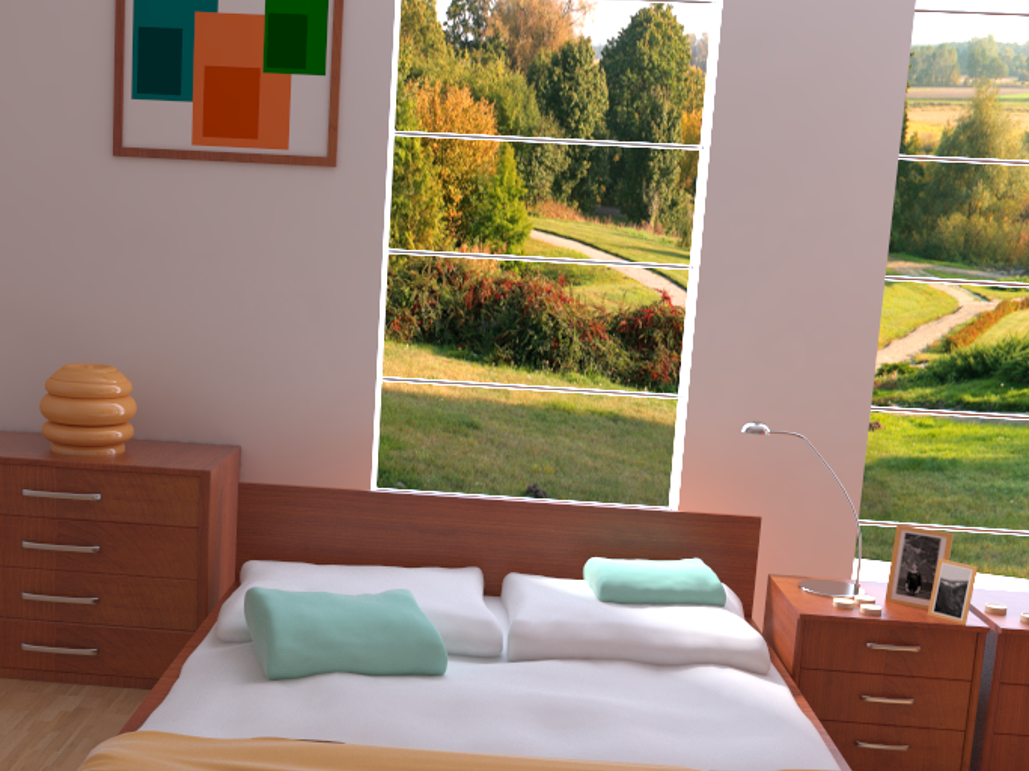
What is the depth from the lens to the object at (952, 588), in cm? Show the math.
Opposite edges: (959, 563), (946, 619)
True size across the view ≈ 13.6 cm
Size in pixels = √((959 - 946)² + (619 - 563)²) = 57 px
Focal length ≈ 1340 px
Depth = focal length × true size / size in pixels = 1340 × 13.6 / 57 = 319.7 cm
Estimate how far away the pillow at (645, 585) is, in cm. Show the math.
Opposite edges: (585, 580), (722, 583)
True size across the view ≈ 34.9 cm
Size in pixels = √((722 - 585)² + (583 - 580)²) = 137 px
Depth = focal length × true size / size in pixels = 1340 × 34.9 / 137 = 341.4 cm
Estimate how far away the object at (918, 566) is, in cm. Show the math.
Opposite edges: (925, 529), (912, 606)
True size across the view ≈ 19.0 cm
Size in pixels = √((925 - 912)² + (606 - 529)²) = 78 px
Depth = focal length × true size / size in pixels = 1340 × 19.0 / 78 = 326.4 cm
